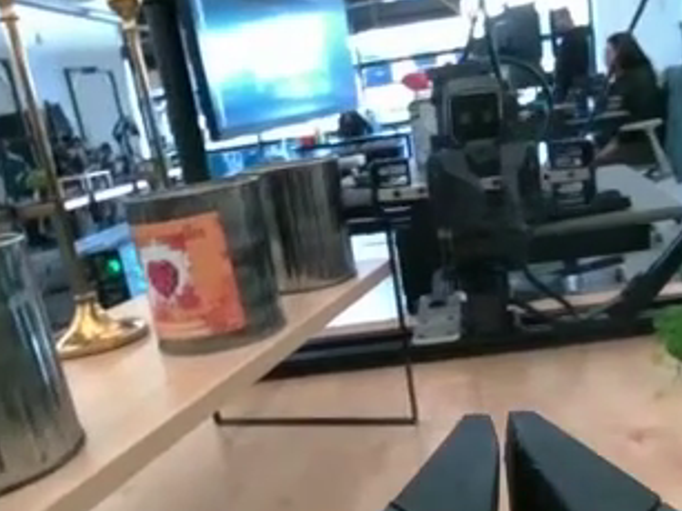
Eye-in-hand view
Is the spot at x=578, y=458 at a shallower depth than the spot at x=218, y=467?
Yes.
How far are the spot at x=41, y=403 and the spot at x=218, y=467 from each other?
About 0.338 m.
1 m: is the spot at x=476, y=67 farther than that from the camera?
No.
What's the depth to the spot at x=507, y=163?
About 0.572 m.
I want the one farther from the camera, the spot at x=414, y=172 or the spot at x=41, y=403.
The spot at x=414, y=172.
